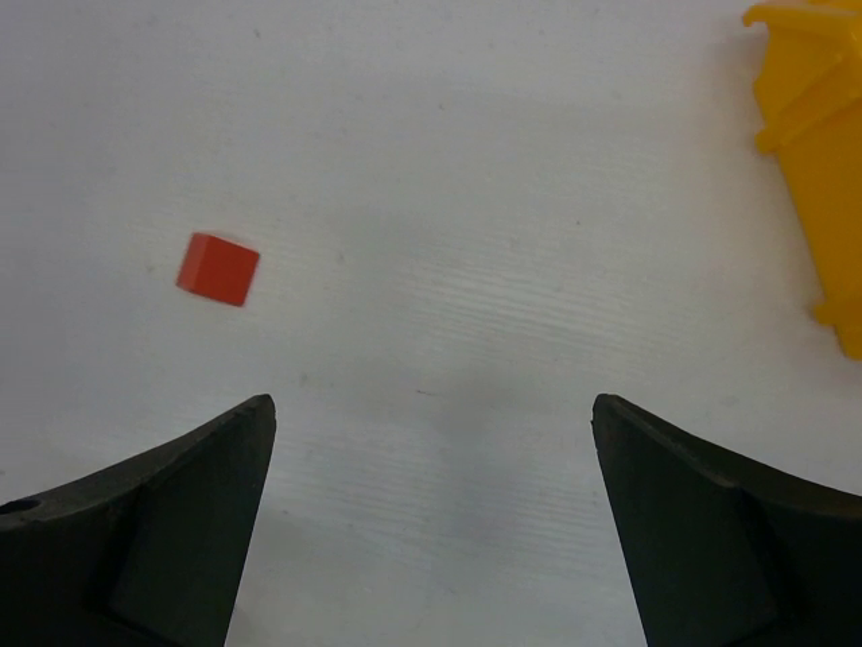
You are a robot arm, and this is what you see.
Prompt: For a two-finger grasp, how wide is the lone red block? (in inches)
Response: 1.3 in

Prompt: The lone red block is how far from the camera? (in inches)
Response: 10.0 in

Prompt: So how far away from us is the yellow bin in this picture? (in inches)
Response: 8.9 in

